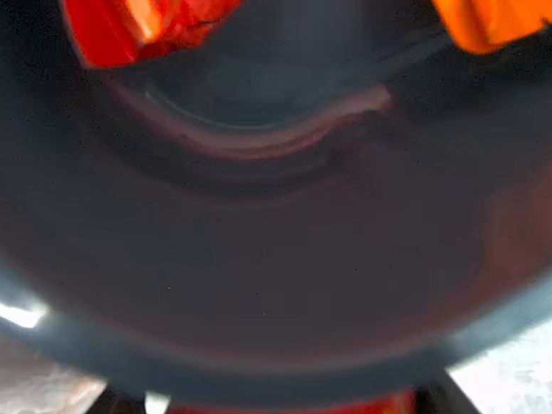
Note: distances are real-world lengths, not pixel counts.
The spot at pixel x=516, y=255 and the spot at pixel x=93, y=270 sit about 2 inches from each other.
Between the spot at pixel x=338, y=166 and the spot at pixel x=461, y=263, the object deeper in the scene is the spot at pixel x=338, y=166.
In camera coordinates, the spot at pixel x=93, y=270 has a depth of 2 inches.
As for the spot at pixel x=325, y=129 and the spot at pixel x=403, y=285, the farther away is the spot at pixel x=325, y=129.
